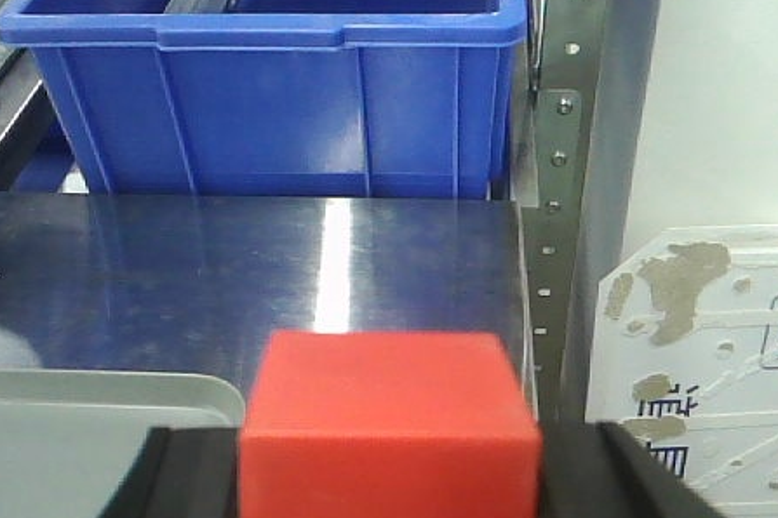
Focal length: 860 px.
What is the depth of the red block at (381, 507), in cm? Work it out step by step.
Actual span: about 3.3 cm
Opposite edges: (238, 507), (534, 509)
Apparent span = sqrt((534 - 238)^2 + (509 - 507)^2) = 296 px
Distance from the camera = focal length * actual span / apparent span = 860 * 3.3 / 296 = 9.6 cm
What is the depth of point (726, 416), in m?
0.992
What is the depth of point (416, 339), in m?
0.116
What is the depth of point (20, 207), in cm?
64.1
